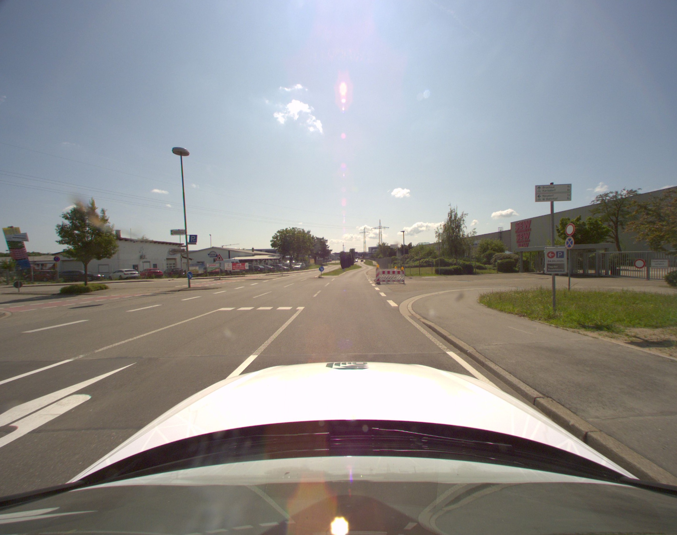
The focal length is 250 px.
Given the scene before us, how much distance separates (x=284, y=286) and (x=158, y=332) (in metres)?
12.3

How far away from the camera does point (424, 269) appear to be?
111 ft

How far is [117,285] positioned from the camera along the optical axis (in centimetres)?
2479

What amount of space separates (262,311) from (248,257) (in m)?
58.7

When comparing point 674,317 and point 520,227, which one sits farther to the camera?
point 520,227

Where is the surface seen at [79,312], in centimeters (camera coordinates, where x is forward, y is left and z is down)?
(949, 988, 173)

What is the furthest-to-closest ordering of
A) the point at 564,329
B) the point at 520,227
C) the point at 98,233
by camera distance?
the point at 520,227 > the point at 98,233 > the point at 564,329

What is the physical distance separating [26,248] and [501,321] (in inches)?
2247

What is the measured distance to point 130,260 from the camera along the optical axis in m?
38.4

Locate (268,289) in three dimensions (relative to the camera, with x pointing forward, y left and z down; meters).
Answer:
(16.80, 4.97, 1.54)

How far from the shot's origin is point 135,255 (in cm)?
3949

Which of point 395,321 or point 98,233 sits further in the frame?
point 98,233

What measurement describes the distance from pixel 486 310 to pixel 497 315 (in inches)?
29.0

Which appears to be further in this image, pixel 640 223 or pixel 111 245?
pixel 111 245

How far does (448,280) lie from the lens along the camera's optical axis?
72.1ft

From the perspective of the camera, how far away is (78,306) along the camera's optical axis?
40.6 ft

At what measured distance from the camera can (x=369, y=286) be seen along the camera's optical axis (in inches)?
675

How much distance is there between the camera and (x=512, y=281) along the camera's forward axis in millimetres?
18799

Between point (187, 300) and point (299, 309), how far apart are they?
6.98 meters

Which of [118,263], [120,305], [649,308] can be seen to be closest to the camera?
[649,308]

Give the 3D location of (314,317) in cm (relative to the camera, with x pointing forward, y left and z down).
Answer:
(755, 87, 151)

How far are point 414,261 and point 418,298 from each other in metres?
29.4

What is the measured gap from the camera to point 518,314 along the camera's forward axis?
6.74 metres
